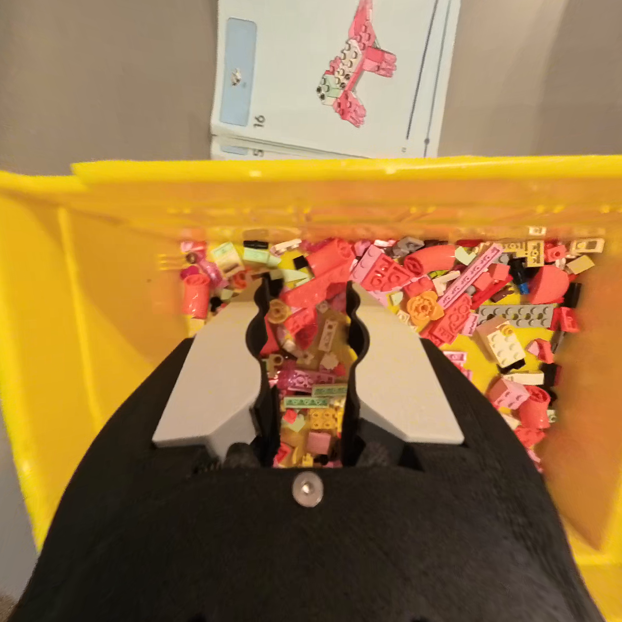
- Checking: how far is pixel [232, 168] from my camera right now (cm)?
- 7.2 cm
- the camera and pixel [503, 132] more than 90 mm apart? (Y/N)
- Y
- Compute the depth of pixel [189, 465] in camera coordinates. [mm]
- 57 mm
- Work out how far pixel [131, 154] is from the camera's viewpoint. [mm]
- 167 mm
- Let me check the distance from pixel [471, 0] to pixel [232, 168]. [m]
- 0.189 m
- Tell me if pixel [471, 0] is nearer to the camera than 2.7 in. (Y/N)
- N
